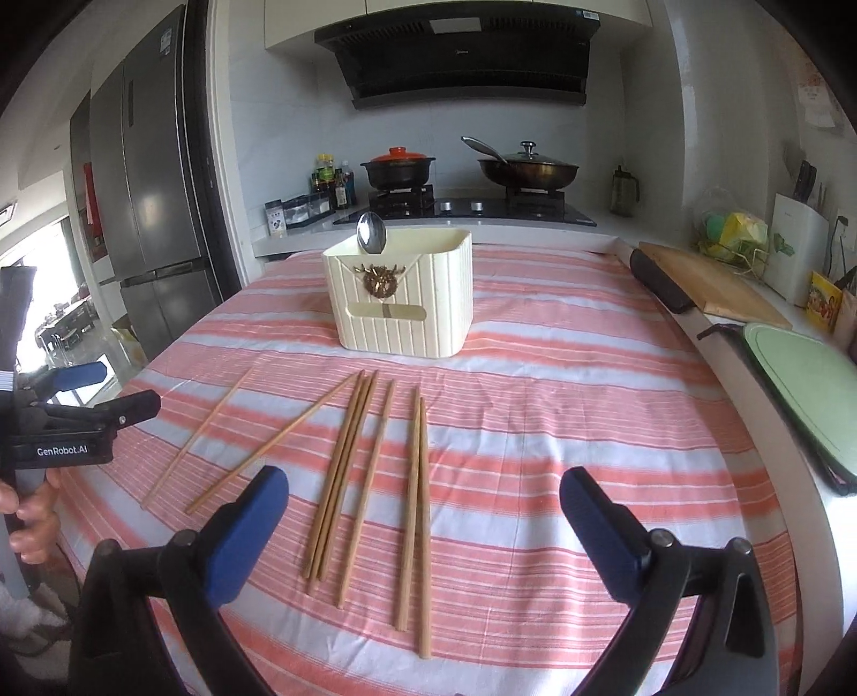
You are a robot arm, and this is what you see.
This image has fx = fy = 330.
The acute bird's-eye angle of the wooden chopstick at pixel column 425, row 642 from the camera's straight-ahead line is 1 degree.
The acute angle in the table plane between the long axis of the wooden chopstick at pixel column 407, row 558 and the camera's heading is 4 degrees.
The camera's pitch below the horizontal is 33 degrees.
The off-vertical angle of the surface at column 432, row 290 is 1 degree.
